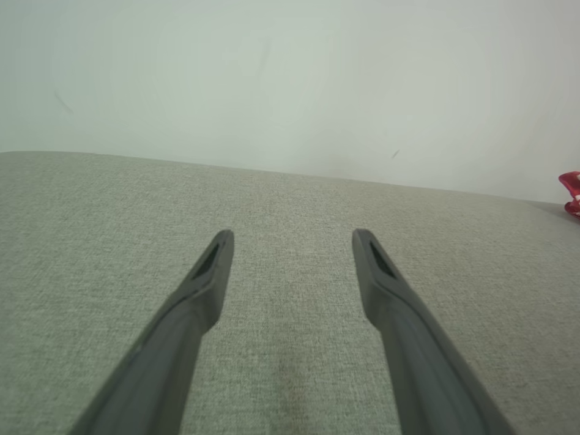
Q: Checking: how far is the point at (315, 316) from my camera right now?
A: Approximately 17 cm.
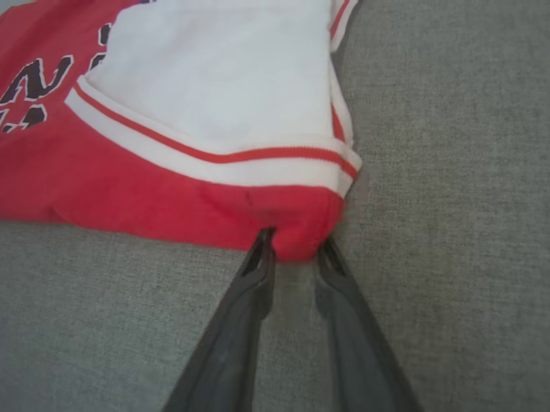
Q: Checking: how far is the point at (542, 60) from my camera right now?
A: Approximately 10 cm.
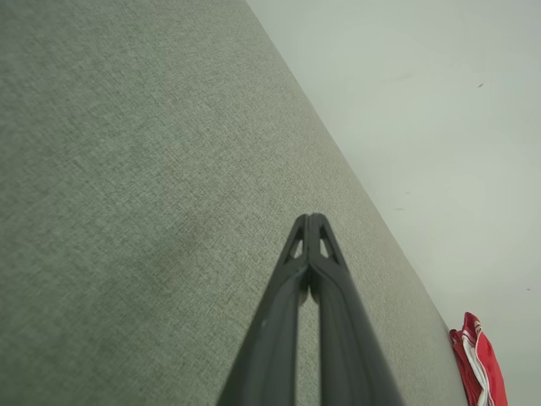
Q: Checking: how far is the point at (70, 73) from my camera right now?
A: Approximately 14 cm.
